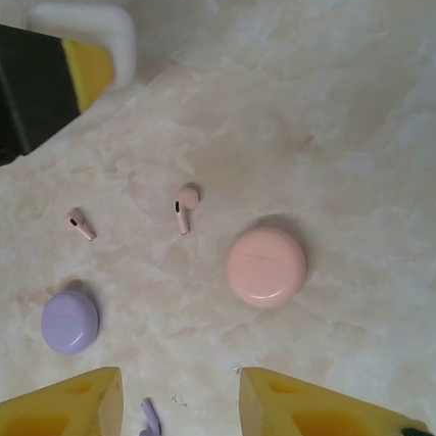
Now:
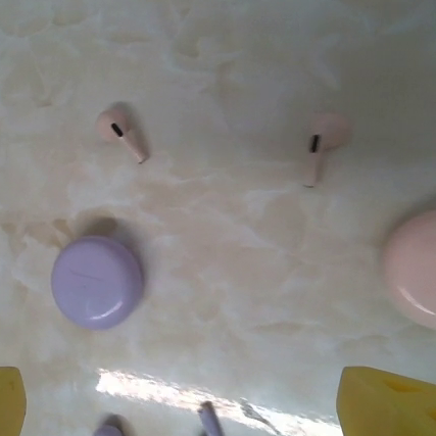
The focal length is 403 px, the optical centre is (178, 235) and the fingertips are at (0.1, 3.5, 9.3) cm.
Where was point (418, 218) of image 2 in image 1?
[240, 238]
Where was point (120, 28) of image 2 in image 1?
[75, 165]
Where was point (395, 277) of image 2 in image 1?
[231, 278]
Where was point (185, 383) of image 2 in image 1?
[132, 386]
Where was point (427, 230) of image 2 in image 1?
[241, 243]
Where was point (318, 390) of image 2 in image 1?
[215, 373]
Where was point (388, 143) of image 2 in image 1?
[224, 198]
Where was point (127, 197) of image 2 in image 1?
[86, 264]
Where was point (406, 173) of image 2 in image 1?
[238, 213]
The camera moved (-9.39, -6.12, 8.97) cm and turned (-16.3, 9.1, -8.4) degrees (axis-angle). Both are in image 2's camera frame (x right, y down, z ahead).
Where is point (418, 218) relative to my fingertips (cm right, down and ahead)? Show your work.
Match in image 1: (240, 238)
Lens distortion: small
With the camera's turn undone = (240, 238) rotated by (16.3, -9.1, 8.4) degrees = (184, 126)
Disparity in x = 184 - 418 = -234 px
Pixels from centre = 184 - 178 = 6 px
Depth = (focal length * move right - pixels from centre * move ahead) / disparity = (403 * (-9.39) - 6 * 8.97) / (-234) = (-3784.17 - 53.82) / (-234) = -3837.99 / (-234) = 16.4 cm
Right of the camera = (x - centre x) * depth / focal length = (418 - 178) * 16.4 / 403 = 9.8 cm
Down from the camera = (y - centre y) * depth / focal length = (218 - 235) * 16.4 / 403 = -0.7 cm
Offset = (right, down, depth) - fingertips = (9.8, -0.7, 16.4) - (0.1, 3.5, 9.3) = (9.7, -4.2, 7.1) cm
Would the fingertips close on that exact spot? no
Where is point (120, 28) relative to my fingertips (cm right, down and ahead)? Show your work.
Match in image 1: (75, 165)
Lens distortion: small
With the camera's turn undone = (75, 165) rotated by (16.3, -9.1, 8.4) degrees = (11, 6)
Disparity in x = 11 - 120 = -109 px
Pixels from centre = 11 - 178 = -167 px
Depth = (focal length * move right - pixels from centre * move ahead) / disparity = (403 * (-9.39) - (-167) * 8.97) / (-109) = (-3784.17 - (-1497.99)) / (-109) = -2286.18 / (-109) = 21.0 cm
Right of the camera = (x - centre x) * depth / focal length = (120 - 178) * 21.0 / 403 = -3.0 cm
Down from the camera = (y - centre y) * depth / focal length = (28 - 235) * 21.0 / 403 = -10.8 cm
Offset = (right, down, depth) - fingertips = (-3.0, -10.8, 21.0) - (0.1, 3.5, 9.3) = (-3.1, -14.3, 11.7) cm
Would the fingertips close on that exact spot? no
